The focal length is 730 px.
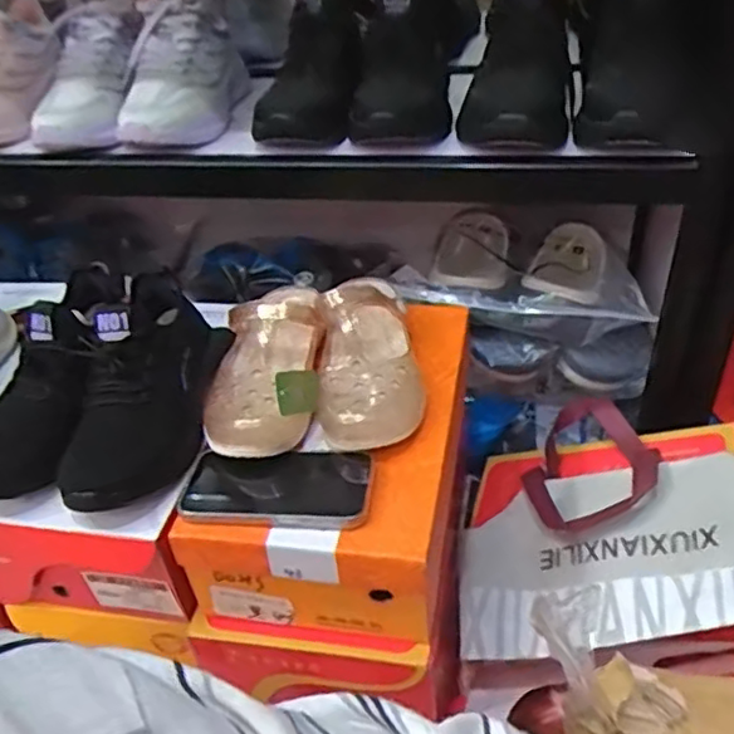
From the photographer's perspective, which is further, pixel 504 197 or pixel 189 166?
pixel 504 197

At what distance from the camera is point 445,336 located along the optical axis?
718mm

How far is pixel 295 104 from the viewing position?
67.6cm

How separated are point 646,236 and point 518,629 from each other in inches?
20.95

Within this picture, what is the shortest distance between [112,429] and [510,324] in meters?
0.420

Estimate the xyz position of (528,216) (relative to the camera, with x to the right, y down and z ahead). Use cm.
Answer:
(18.2, -17.0, 82.3)

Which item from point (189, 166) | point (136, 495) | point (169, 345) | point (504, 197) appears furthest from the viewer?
point (504, 197)

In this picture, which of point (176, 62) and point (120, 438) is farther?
point (176, 62)

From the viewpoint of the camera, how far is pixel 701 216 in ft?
2.123

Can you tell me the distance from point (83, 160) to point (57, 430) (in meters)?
0.287

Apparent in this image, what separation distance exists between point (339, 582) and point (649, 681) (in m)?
0.282

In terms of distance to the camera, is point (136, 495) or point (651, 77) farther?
point (651, 77)

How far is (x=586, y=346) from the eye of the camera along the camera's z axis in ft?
2.580

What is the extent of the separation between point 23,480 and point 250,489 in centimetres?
17.9

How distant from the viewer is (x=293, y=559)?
1.783ft

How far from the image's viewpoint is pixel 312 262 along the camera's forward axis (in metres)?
0.921

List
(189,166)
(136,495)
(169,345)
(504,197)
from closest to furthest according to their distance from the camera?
(136,495), (169,345), (189,166), (504,197)

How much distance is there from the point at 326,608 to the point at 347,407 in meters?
0.158

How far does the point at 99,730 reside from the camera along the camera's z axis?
0.179 m

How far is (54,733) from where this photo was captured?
0.565 feet

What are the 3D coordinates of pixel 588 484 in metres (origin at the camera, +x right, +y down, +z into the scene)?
(0.221, 0.117, 0.727)

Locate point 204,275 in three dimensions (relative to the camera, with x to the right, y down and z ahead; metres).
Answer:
(-0.197, -0.110, 0.880)

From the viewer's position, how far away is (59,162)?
28.44 inches
